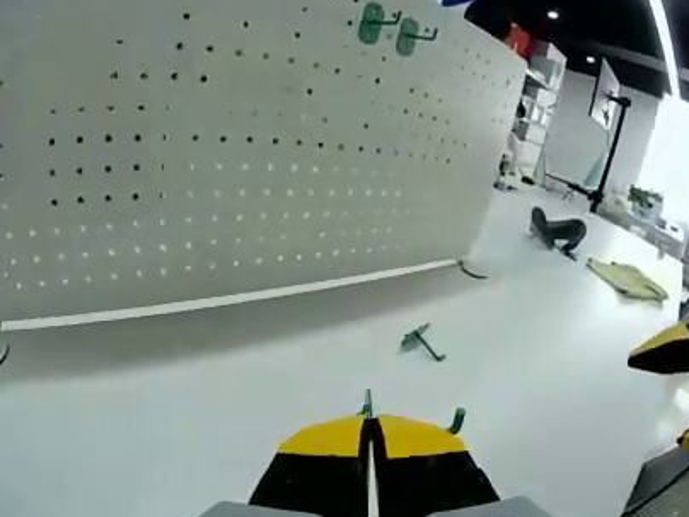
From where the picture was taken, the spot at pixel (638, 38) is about 104.3 in away.
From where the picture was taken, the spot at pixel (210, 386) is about 10.8 in away.
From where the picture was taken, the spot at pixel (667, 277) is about 35.5 in away.
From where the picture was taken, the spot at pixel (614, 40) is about 119.6 in away.
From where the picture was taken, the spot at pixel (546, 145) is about 183.2 in away.
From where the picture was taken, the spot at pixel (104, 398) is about 9.0 in away.
